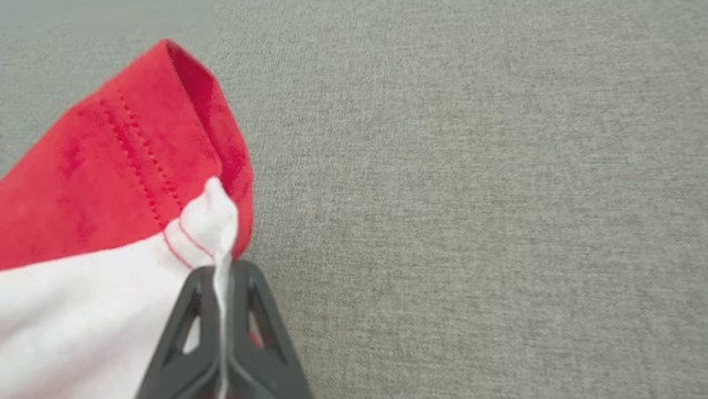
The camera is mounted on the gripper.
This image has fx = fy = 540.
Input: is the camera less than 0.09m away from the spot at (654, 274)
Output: no
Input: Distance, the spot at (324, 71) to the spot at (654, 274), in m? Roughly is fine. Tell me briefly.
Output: Between the spot at (324, 71) and the spot at (654, 274), the distance is 0.15m.
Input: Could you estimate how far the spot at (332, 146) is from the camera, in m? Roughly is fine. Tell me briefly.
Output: Measured from the camera, the spot at (332, 146) is 0.23m away.
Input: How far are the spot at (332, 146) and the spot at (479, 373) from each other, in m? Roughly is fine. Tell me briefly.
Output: The spot at (479, 373) lies at a distance from the spot at (332, 146) of about 0.11m.
